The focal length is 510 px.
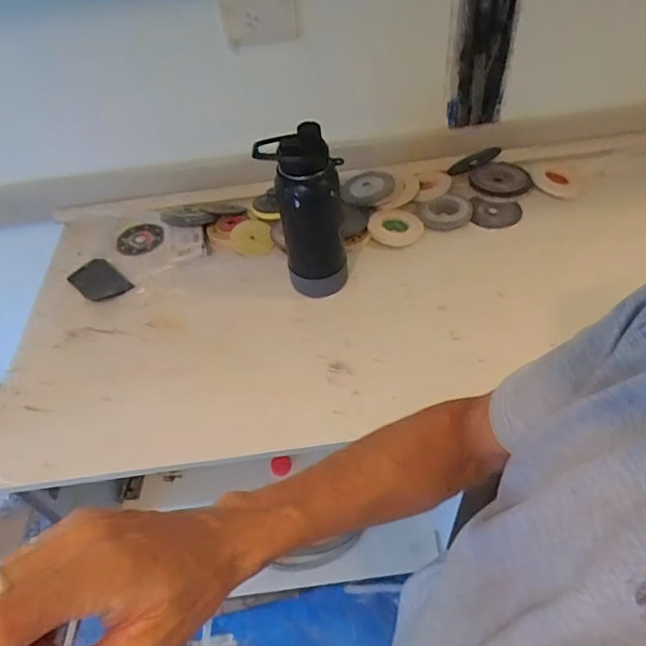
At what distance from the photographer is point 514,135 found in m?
1.062

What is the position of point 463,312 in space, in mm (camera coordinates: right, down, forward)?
(217, -16, 777)

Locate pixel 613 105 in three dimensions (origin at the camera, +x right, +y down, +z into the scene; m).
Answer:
(0.622, -0.466, 1.079)

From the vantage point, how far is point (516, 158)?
1.046 meters

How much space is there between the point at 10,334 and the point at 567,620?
1.483m

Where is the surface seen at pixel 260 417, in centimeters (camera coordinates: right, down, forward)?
(-8.3, 12.5, 67.2)

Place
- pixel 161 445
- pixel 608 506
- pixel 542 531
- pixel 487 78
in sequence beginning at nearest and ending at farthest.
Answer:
pixel 608 506
pixel 542 531
pixel 161 445
pixel 487 78

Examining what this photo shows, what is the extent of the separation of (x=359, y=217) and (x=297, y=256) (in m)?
0.220

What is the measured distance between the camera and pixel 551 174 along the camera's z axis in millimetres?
1025

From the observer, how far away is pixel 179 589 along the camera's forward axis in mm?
231

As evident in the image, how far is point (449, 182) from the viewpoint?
1.002 meters

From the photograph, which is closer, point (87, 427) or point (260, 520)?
point (260, 520)

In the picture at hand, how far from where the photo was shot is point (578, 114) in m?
1.082

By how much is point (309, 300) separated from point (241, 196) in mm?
333

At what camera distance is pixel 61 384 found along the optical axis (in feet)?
2.439

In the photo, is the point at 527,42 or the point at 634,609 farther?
the point at 527,42

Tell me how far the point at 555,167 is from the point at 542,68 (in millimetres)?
196

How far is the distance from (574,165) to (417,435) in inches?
35.18

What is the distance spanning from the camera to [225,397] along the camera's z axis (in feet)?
2.303

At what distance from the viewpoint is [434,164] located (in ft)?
3.375

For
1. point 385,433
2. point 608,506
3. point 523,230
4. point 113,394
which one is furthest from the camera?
point 523,230

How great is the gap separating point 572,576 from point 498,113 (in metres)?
1.017

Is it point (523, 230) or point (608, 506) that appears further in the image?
point (523, 230)
